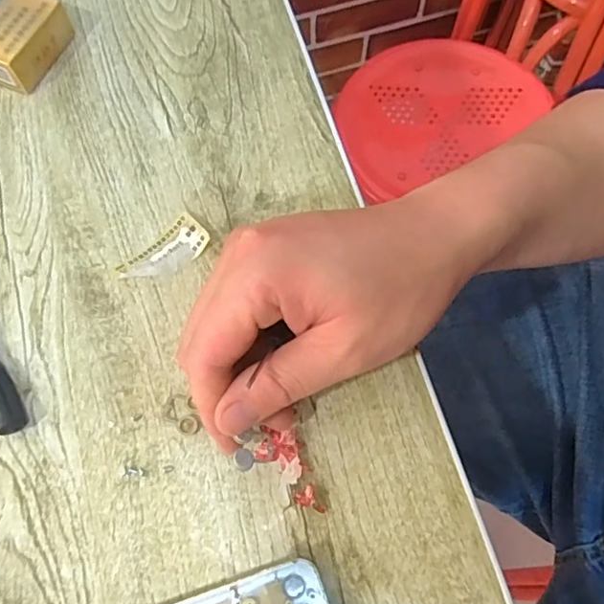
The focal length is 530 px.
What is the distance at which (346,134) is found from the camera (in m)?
0.716

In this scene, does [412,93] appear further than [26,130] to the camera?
Yes

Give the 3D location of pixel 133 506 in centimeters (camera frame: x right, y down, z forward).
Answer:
(-8.0, 9.8, 24.2)

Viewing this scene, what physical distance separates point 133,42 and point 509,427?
36.4 cm

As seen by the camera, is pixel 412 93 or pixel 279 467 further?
pixel 412 93

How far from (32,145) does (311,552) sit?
285 millimetres

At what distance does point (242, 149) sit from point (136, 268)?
0.097m

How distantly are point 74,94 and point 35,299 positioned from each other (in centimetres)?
13.8

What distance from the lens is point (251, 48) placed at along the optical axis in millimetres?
359

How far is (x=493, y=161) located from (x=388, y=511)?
0.167m

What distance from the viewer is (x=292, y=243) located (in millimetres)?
204

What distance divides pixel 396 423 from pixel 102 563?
0.153 metres

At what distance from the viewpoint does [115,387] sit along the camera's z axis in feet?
0.879

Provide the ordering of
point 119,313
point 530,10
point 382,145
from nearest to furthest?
point 119,313, point 382,145, point 530,10

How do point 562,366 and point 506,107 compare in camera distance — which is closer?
point 562,366

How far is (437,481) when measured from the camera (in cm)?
24.2

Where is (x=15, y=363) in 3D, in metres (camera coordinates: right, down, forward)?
(-0.150, 0.034, 0.275)

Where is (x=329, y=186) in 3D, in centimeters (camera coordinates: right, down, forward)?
(1.6, -6.3, 31.4)

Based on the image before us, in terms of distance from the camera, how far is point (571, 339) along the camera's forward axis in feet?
1.257

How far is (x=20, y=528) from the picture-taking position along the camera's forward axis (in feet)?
0.787

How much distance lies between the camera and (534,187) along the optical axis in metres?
0.249

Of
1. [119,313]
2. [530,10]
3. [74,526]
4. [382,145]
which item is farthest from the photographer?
[530,10]

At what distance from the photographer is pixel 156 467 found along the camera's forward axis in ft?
0.821
